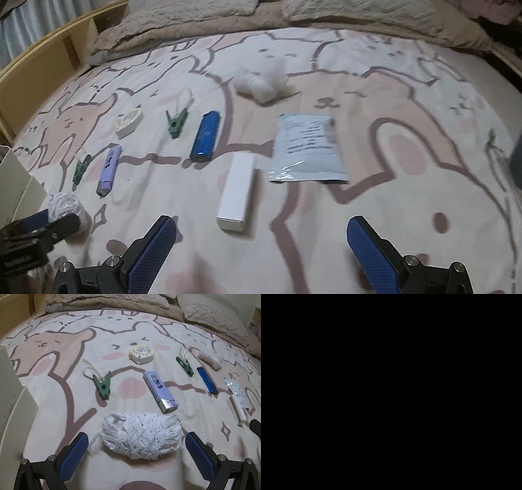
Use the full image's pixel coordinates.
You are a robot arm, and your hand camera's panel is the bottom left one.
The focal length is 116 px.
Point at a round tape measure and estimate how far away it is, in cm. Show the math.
Position in the image: (142, 354)
Edge pixels: (128, 354), (153, 356)
Span in the image = √((153 − 128)² + (356 − 354)²) = 25 px
True span ≈ 5.0 cm
Depth = focal length × true span ÷ span in the image = 116 × 5.0 ÷ 25 = 23.2 cm
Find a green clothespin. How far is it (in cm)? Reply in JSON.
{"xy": [102, 385], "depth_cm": 16.5}
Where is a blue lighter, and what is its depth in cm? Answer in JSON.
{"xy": [207, 380], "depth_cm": 21.7}
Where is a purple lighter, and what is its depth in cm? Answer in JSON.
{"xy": [159, 391], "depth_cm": 16.6}
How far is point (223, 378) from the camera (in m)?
0.25
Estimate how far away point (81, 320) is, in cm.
35.8
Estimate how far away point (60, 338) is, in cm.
26.9
